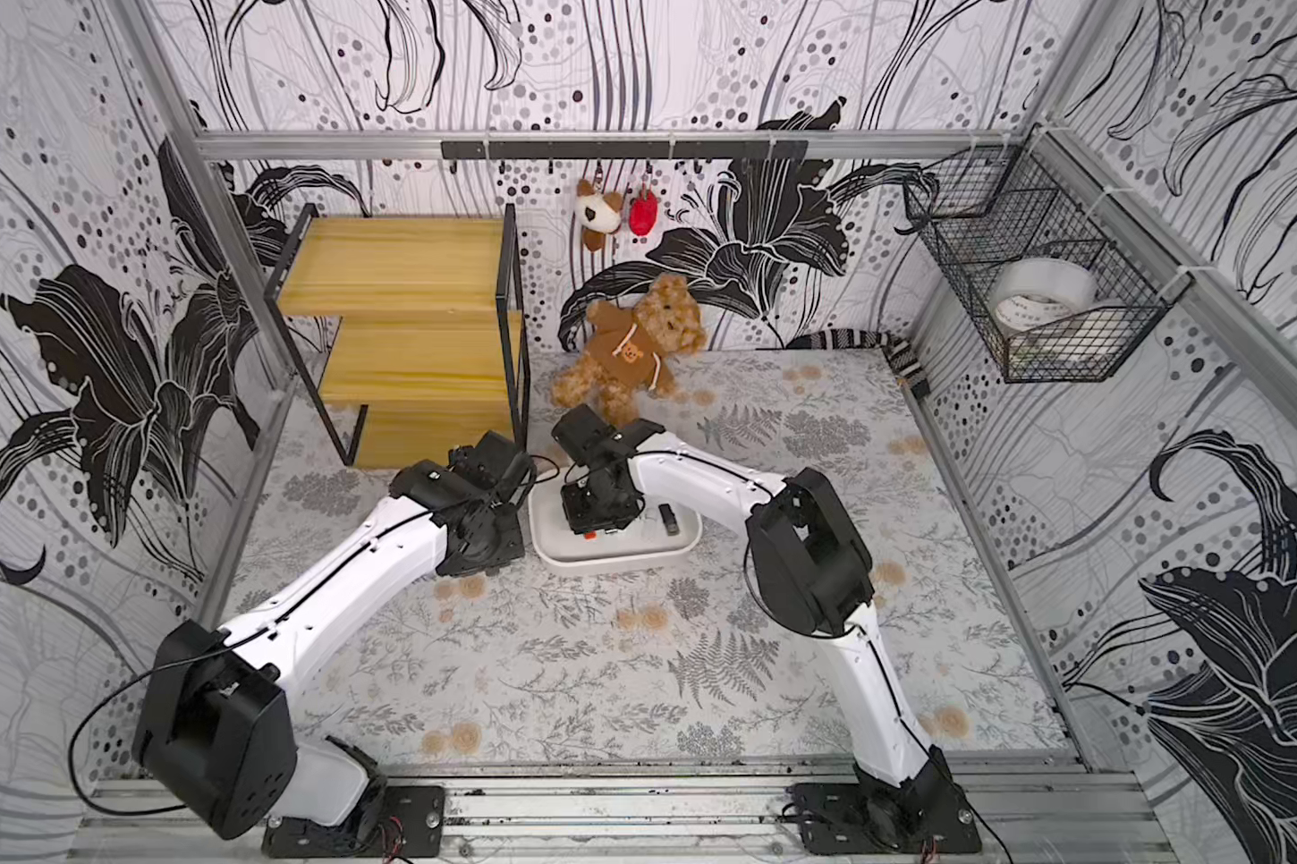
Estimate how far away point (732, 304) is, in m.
1.187
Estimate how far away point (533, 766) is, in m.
0.810
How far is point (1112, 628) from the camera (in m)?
0.816
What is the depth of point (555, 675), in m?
0.862
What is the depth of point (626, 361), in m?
1.124
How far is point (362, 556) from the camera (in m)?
0.512
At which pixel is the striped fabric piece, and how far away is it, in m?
(900, 350), 1.234 m
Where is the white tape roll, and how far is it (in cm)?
(1036, 290), 73.5 cm
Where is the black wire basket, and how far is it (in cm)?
(1061, 278), 73.9 cm
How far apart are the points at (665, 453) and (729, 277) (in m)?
0.554
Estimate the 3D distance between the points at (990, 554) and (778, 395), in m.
0.406
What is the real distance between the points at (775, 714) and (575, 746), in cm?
25.7
